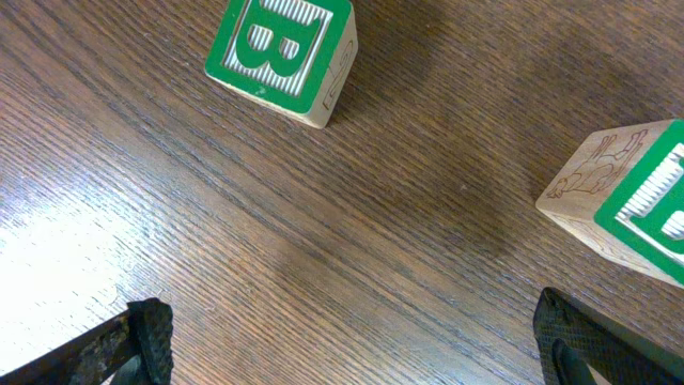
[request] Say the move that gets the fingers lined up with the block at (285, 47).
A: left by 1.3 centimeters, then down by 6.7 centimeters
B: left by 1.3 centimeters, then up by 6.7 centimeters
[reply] B
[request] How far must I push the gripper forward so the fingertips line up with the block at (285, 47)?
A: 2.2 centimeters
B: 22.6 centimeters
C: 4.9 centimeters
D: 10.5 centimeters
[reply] A
